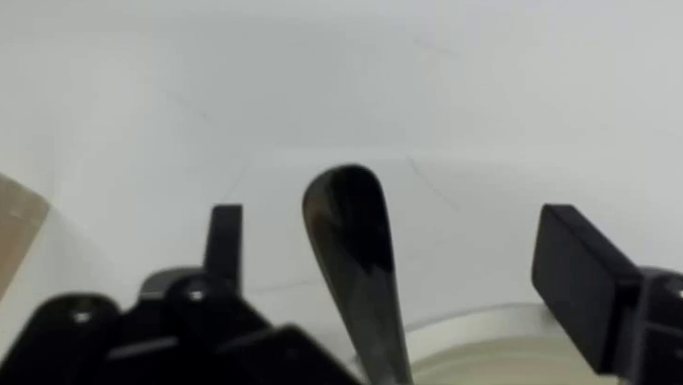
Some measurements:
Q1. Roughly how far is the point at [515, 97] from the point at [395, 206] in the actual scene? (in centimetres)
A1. Best guess: 5.8 centimetres.

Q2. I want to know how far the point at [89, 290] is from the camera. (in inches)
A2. Its depth is about 8.4 inches.

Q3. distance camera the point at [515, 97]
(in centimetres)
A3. The depth is 24.4 centimetres.

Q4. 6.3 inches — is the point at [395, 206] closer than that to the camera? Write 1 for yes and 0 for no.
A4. 0

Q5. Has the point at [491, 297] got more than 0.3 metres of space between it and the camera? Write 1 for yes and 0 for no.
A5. 0

